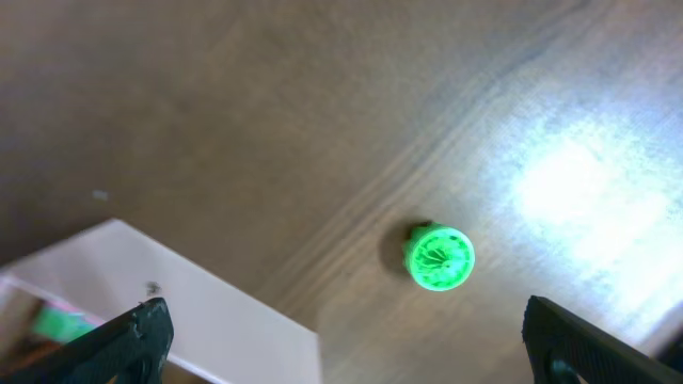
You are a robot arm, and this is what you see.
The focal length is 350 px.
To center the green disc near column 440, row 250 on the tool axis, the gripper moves 77 mm to the right and 81 mm down.
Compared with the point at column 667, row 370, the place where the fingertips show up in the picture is higher.
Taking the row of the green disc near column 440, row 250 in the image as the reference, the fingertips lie below it.
